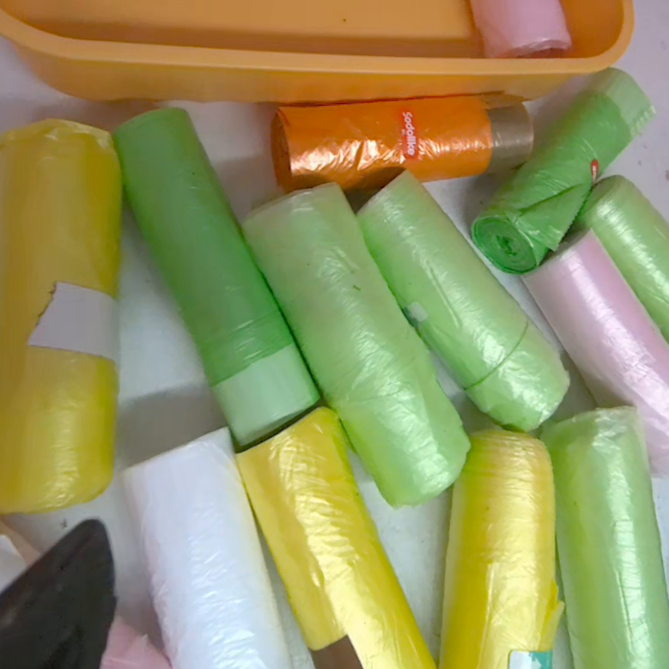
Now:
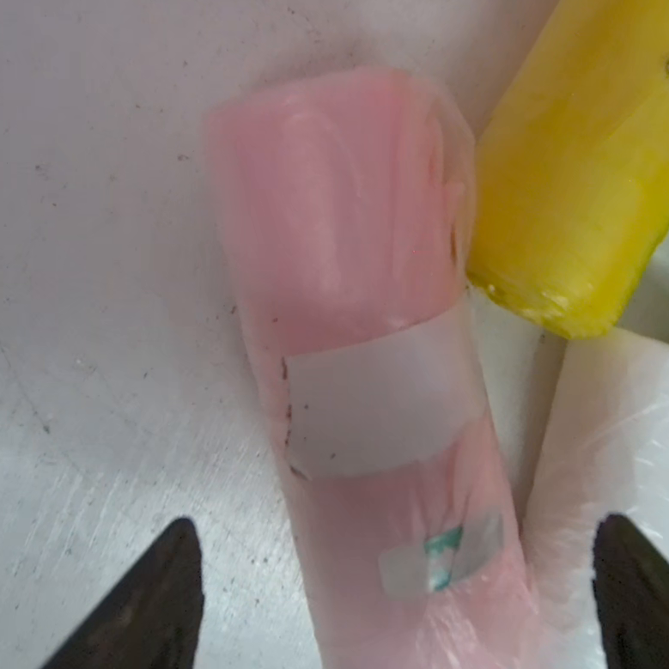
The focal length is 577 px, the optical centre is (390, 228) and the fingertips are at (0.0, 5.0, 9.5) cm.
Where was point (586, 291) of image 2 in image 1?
[71, 480]
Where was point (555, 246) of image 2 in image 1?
[37, 473]
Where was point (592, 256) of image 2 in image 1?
[58, 463]
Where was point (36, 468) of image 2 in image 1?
out of view
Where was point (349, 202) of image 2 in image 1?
out of view
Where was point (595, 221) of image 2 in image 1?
[50, 446]
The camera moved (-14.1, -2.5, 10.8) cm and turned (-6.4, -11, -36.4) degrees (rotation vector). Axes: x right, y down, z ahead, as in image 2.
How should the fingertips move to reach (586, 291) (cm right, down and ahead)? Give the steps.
Match in image 1: (71, 480)
Lens distortion: small
Corrected for the turn = (71, 480) rotated by (6.4, 11, 36.4) degrees = (146, 214)
Parallax in x = 146 − 586 = -440 px
Pixels from centre = 146 − 390 = -244 px
Depth = (focal length × move right − pixels from centre × move ahead) ÷ parallax = (577 × (-14.1) − (-244) × 10.8) ÷ (-440) = (-8135.7 − (-2635.2)) ÷ (-440) = -5500.5 ÷ (-440) = 12.5 cm
Right of the camera = (x − centre x) × depth ÷ focal length = (586 − 390) × 12.5 ÷ 577 = 4.2 cm
Down from the camera = (y − centre y) × depth ÷ focal length = (291 − 228) × 12.5 ÷ 577 = 1.4 cm
Offset = (right, down, depth) − fingertips = (4.2, 1.4, 12.5) − (0.0, 5.0, 9.5) = (4.2, -3.6, 3.0) cm
Between the fingers? no
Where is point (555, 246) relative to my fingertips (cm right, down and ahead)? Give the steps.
Match in image 1: (37, 473)
Lens distortion: small
Corrected for the turn = (37, 473) rotated by (6.4, 11, 36.4) degrees = (127, 192)
Parallax in x = 127 − 555 = -428 px
Pixels from centre = 127 − 390 = -263 px
Depth = (focal length × move right − pixels from centre × move ahead) ÷ parallax = (577 × (-14.1) − (-263) × 10.8) ÷ (-428) = (-8135.7 − (-2840.4)) ÷ (-428) = -5295.3 ÷ (-428) = 12.4 cm
Right of the camera = (x − centre x) × depth ÷ focal length = (555 − 390) × 12.4 ÷ 577 = 3.5 cm
Down from the camera = (y − centre y) × depth ÷ focal length = (246 − 228) × 12.4 ÷ 577 = 0.4 cm
Offset = (right, down, depth) − fingertips = (3.5, 0.4, 12.4) − (0.0, 5.0, 9.5) = (3.5, -4.6, 2.9) cm
Between the fingers? no
